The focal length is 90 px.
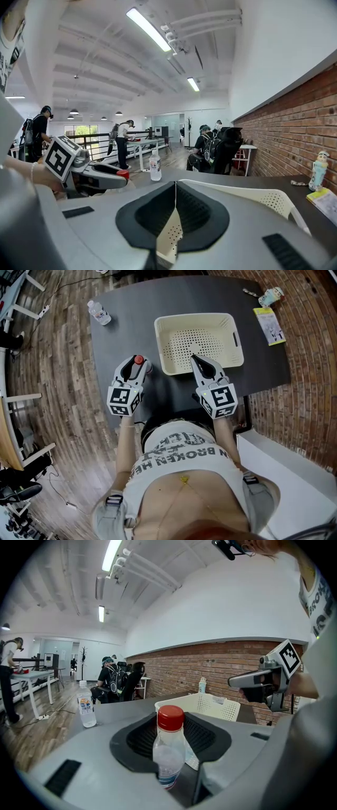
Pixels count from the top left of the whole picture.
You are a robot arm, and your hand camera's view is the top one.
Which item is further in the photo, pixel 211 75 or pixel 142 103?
pixel 142 103

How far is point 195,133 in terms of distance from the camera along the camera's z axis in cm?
480.8

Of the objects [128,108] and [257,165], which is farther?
[128,108]

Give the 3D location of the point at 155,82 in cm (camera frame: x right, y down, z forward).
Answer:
(-69.5, -277.1, 454.0)

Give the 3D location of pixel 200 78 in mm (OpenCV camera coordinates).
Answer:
(1303, -2370, 3367)

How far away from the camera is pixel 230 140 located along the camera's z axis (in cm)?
102.0

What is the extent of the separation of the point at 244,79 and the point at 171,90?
4143 millimetres

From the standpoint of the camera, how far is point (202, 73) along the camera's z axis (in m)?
3.007

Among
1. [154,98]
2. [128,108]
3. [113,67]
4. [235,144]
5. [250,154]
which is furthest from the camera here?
[128,108]

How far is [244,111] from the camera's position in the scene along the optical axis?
1.617m

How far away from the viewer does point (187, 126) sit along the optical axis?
4972 millimetres

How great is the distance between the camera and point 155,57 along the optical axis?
2526mm

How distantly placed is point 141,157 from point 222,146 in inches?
80.49

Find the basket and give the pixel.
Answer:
(272, 201)

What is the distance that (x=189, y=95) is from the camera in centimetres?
487.0

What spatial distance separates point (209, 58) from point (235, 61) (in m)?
0.794

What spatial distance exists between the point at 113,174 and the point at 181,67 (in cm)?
288.6

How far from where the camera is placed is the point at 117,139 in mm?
2386
